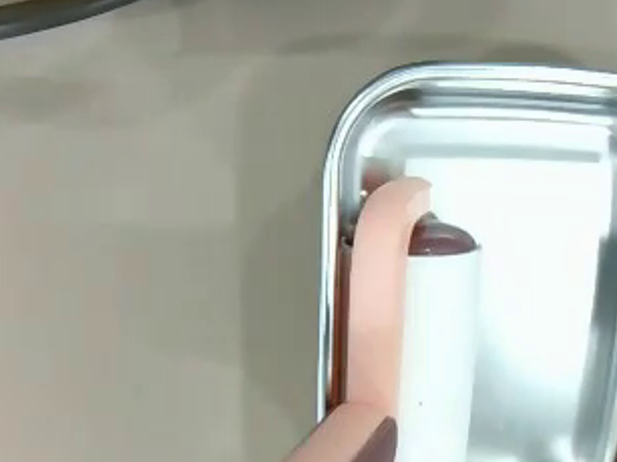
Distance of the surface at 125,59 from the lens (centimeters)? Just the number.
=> 23.5
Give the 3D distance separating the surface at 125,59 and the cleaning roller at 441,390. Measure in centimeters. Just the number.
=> 14.7
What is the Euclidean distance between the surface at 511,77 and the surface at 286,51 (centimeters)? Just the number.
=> 8.2
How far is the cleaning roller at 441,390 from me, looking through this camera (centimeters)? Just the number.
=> 20.6
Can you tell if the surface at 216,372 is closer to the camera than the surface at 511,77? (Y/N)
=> N
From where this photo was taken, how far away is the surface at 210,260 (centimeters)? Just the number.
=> 24.8
